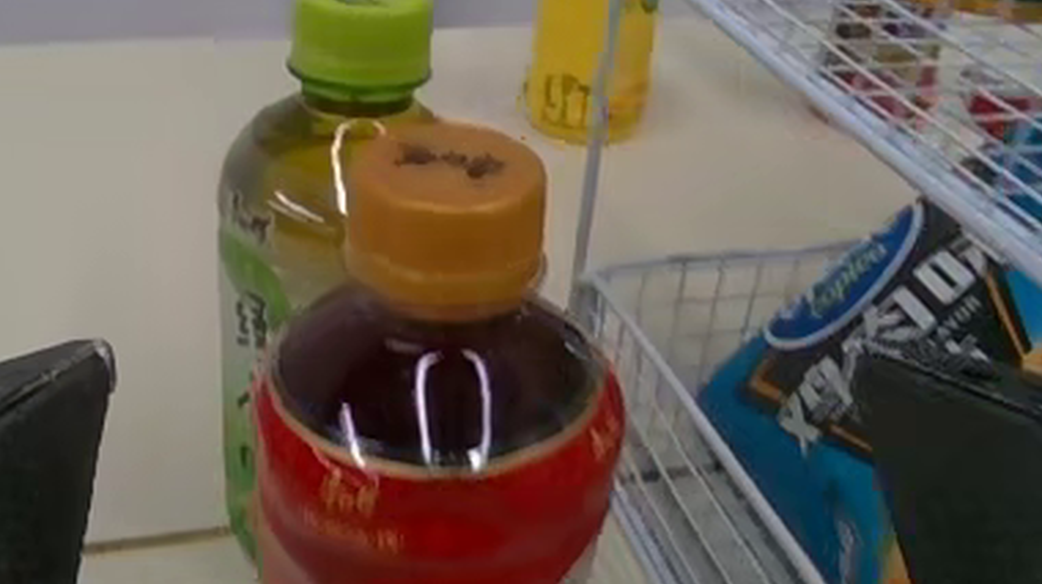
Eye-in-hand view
Input: Looking at the picture, what's the actual width of the brown cap? A rough figure will do.
Output: 3 cm
Input: distance camera the brown cap
A rough figure will do.
Output: 16 cm
